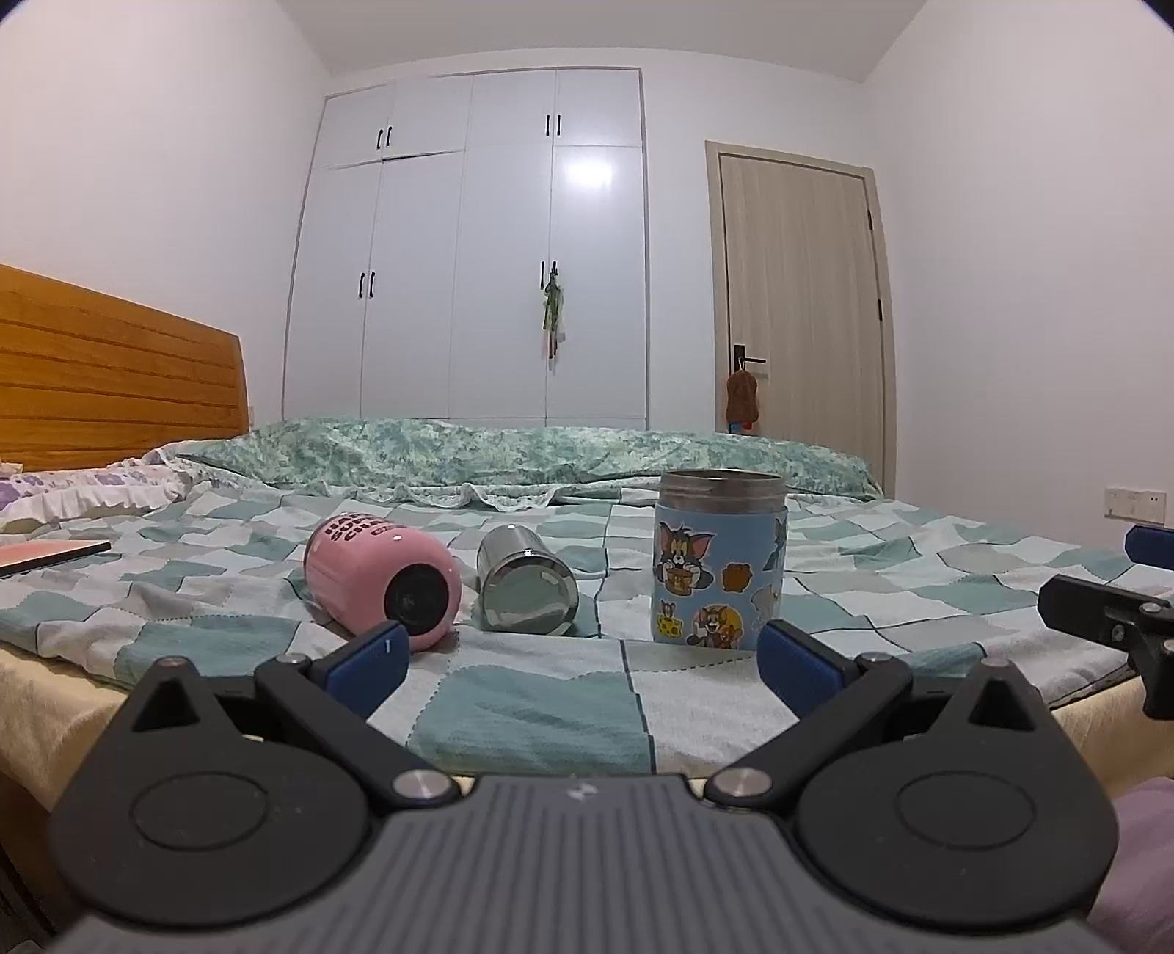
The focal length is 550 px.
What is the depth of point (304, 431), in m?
1.26
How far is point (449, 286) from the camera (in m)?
2.27
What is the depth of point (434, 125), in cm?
221.7
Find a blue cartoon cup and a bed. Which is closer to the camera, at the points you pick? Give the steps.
Blue cartoon cup: at (720, 562), depth ~ 28.8 cm
Bed: at (514, 705), depth ~ 23.6 cm
Depths: 23.6 < 28.8
Closer to the camera: bed
